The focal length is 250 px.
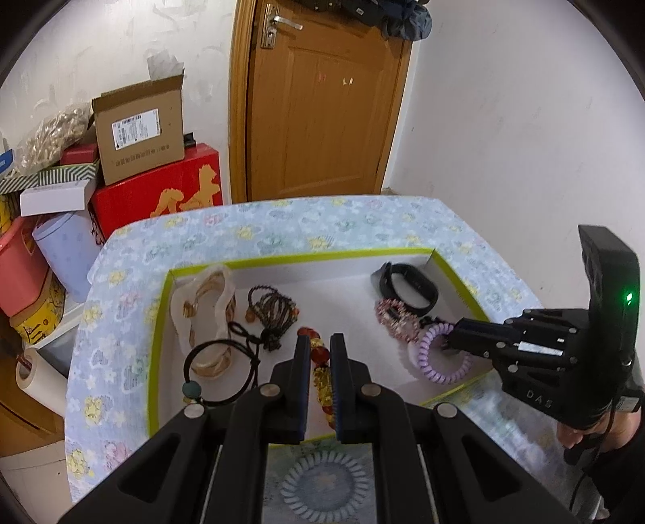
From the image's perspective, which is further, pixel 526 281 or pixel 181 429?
pixel 526 281

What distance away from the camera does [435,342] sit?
0.197 meters

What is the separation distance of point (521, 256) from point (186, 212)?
1.351 m

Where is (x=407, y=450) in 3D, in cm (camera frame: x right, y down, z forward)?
(2.1, 4.2, 4.7)

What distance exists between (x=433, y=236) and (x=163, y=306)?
14.08 inches

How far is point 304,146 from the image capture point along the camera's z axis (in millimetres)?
922

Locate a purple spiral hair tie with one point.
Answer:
(437, 358)

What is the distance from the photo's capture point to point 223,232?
0.292 meters

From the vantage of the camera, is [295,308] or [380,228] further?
[380,228]

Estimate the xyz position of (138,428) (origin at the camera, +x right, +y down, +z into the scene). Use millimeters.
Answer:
(-133, 112, 119)

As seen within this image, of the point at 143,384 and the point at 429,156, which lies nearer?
the point at 143,384

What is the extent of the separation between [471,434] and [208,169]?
770 mm

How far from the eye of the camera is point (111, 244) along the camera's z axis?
25.3 centimetres

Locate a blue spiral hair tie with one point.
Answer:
(324,481)

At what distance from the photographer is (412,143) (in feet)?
3.943

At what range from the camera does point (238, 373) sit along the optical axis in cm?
16.9

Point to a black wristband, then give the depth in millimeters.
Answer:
(407, 288), 254 millimeters

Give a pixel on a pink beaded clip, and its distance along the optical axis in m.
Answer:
[393, 320], 0.213 m

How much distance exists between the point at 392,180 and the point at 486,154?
0.654 metres

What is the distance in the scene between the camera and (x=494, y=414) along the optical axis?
15.4 centimetres

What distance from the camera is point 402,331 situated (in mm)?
204
